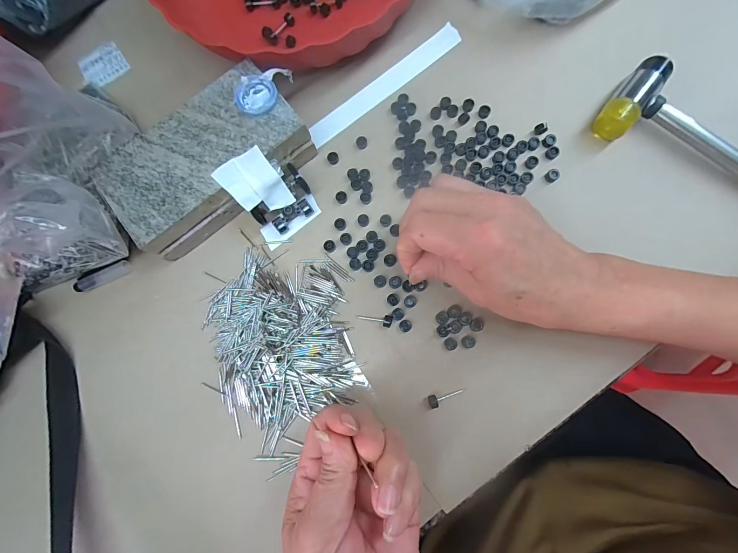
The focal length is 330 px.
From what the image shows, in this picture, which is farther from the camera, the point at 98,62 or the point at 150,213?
the point at 98,62

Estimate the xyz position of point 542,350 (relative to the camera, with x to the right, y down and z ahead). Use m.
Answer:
(0.123, 0.053, 0.233)

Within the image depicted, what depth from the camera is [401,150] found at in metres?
0.27

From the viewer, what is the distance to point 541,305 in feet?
0.60

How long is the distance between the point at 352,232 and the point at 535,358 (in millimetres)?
165

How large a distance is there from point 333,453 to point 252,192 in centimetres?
18.1

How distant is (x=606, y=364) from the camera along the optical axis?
8.85 inches

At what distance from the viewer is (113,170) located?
0.24m

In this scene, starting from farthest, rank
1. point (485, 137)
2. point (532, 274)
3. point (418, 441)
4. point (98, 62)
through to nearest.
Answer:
point (98, 62), point (485, 137), point (418, 441), point (532, 274)

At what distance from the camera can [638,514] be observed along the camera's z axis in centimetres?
23.2

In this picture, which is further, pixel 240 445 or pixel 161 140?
pixel 240 445

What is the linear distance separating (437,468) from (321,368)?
10.5 cm

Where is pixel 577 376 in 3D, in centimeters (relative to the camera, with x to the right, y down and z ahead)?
(14.4, 6.9, 22.7)

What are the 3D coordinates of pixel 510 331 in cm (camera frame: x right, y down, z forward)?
(10.3, 4.0, 23.8)

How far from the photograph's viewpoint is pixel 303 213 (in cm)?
26.1

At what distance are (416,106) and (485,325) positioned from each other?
185 mm

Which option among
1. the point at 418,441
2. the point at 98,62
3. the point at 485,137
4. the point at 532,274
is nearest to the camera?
the point at 532,274

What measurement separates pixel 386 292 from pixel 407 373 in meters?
0.06

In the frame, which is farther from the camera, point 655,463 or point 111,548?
point 655,463

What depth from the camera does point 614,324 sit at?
0.18 m

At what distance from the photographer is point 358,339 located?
0.25 m

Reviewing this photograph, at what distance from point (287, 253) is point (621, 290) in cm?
22.3

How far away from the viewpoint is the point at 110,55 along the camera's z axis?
12.14 inches
